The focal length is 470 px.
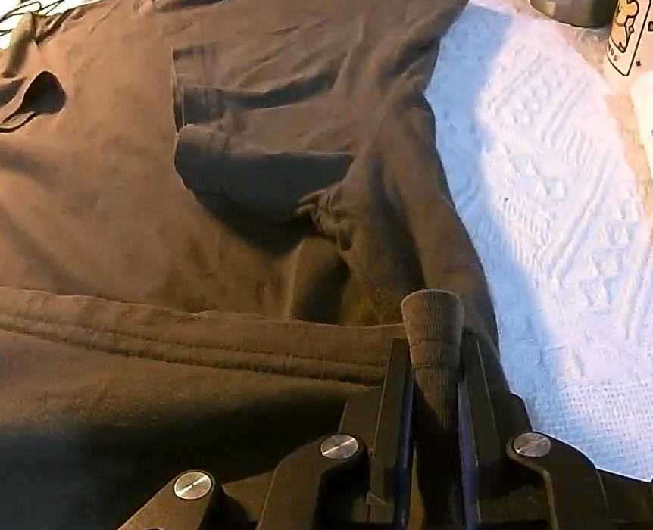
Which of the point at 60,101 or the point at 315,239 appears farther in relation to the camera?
the point at 60,101

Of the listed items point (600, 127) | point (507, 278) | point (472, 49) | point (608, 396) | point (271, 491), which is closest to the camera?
point (271, 491)

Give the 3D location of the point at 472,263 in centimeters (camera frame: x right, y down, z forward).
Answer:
(4.6, 0.0, 14.4)

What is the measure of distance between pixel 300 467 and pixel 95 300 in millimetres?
114

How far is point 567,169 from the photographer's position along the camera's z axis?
0.183 meters

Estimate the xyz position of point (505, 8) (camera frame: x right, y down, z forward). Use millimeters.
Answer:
(132, -203, 307)

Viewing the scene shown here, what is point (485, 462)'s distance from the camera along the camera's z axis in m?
0.071

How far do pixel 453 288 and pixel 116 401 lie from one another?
0.355ft

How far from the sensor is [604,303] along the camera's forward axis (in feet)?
0.458

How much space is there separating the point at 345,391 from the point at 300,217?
7.2 cm

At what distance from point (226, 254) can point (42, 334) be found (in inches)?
3.03

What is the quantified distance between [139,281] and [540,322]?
142 mm

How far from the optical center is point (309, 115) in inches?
8.39

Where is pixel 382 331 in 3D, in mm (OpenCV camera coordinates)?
(16, 19, 132)

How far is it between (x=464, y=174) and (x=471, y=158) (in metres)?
0.011

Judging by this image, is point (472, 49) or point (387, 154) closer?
point (387, 154)

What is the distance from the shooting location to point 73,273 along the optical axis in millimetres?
170

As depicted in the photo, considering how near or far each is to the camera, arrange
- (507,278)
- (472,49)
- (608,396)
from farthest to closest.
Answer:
1. (472,49)
2. (507,278)
3. (608,396)

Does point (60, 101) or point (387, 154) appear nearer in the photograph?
point (387, 154)

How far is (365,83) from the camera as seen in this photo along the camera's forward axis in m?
0.218

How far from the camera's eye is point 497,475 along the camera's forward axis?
2.68 inches

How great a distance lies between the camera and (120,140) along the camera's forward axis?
0.733ft

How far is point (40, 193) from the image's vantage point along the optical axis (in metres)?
0.205
